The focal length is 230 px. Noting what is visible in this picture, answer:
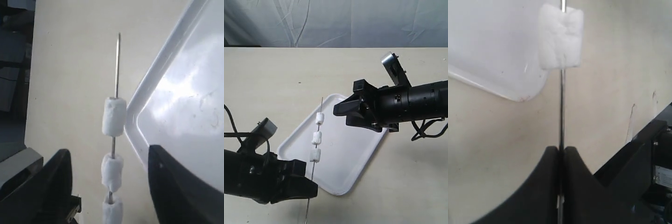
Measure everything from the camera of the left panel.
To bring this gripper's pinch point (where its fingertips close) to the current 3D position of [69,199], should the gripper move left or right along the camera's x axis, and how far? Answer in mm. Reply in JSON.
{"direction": "left", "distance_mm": 19}

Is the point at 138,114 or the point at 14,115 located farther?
the point at 14,115

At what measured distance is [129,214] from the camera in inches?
12.53

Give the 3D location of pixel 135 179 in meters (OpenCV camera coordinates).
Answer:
(0.031, 0.088, 0.308)

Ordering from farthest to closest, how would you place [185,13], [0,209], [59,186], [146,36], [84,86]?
[84,86], [146,36], [185,13], [59,186], [0,209]

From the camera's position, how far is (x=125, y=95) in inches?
12.95

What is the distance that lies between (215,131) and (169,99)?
6.3 centimetres

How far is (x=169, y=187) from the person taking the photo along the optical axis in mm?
88

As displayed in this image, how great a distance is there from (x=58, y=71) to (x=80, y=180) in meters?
0.274

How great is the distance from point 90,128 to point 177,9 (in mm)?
246

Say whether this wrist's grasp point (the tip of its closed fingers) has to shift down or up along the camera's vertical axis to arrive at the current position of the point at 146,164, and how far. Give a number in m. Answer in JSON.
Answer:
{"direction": "down", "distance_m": 0.034}

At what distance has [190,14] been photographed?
230mm

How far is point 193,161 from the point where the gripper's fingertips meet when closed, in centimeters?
13.6

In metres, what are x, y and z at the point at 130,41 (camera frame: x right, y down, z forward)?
(0.026, -0.100, 0.321)

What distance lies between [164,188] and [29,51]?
1693 mm

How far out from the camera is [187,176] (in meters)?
0.087

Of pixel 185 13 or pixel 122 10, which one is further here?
pixel 122 10

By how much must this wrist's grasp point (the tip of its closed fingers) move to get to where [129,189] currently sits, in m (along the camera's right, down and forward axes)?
(0.024, 0.076, 0.198)

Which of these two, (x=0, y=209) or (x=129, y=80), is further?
(x=129, y=80)

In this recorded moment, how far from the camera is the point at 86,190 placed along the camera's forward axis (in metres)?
0.430

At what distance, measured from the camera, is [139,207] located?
0.300m

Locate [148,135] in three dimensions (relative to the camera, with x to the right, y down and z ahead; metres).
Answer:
(0.044, 0.029, 0.286)

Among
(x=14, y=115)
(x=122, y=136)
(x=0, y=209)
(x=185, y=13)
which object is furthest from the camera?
(x=14, y=115)

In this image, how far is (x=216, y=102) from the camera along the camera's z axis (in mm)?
209

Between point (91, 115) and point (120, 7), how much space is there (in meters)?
0.187

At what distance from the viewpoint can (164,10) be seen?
0.268 m

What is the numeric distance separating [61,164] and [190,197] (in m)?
0.053
